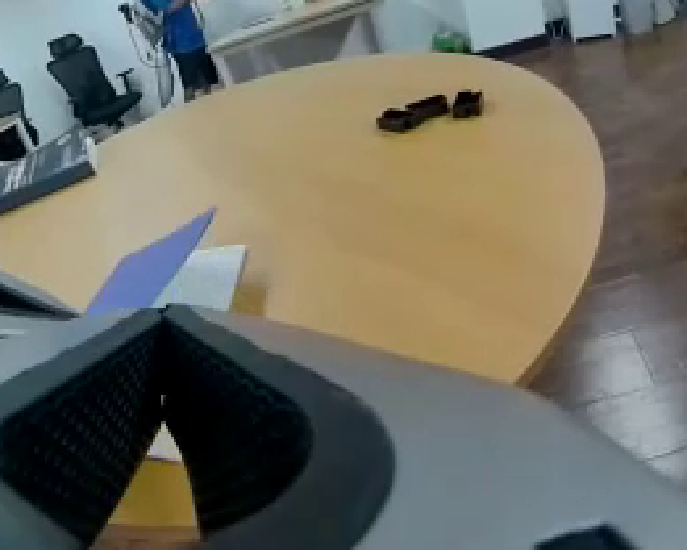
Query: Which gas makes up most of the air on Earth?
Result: Nitrogen
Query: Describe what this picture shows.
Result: A gripper is held over a light wooden table with a rounded end, where an open book or notebook with a purple cover and a few small dark objects lie, with an office chair and a person in the background.
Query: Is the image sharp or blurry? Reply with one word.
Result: Blurry
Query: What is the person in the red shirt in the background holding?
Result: The person in the background is wearing a blue shirt, not a red one.
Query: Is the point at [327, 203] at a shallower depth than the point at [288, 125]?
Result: yep
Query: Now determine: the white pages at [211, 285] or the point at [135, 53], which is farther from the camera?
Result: the point at [135, 53]
